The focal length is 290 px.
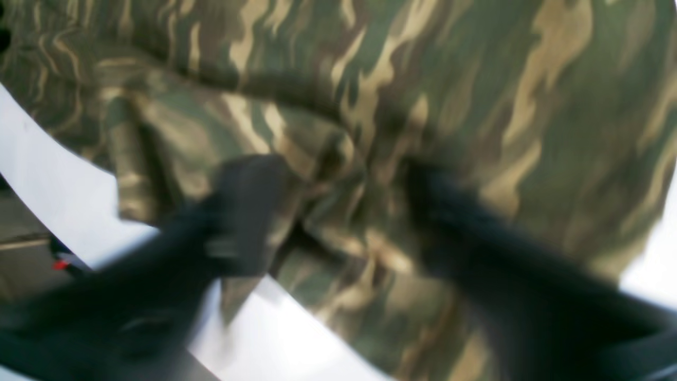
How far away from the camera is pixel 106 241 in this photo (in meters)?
0.28

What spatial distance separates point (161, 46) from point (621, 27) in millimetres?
236

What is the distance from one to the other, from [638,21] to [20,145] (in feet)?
1.69

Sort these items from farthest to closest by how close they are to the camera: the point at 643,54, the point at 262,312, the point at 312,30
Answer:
the point at 262,312, the point at 312,30, the point at 643,54

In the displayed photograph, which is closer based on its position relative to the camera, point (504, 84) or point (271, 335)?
point (504, 84)

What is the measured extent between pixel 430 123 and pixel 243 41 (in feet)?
0.38

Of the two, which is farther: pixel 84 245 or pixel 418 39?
pixel 84 245

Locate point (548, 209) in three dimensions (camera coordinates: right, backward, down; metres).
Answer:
(0.082, -0.114, 0.007)

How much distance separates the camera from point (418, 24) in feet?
0.45

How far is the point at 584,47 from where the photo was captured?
11.3 cm

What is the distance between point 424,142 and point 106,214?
11.90 inches

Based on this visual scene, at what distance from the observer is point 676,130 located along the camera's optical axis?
101 mm

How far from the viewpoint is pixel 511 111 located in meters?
0.11

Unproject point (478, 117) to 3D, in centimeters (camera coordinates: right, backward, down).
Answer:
(5.6, -11.7, -3.0)

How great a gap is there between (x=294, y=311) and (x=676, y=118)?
0.22 m

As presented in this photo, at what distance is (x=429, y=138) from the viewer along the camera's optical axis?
0.12 m

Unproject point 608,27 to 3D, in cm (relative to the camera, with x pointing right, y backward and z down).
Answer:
(10.6, -11.2, -6.4)

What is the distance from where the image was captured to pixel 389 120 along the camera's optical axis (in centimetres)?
13.0

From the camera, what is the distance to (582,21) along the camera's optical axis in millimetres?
115

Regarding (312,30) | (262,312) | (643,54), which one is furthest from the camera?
(262,312)

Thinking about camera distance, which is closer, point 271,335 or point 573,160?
point 573,160

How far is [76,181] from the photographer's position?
0.28 meters

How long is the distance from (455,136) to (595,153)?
0.05 meters
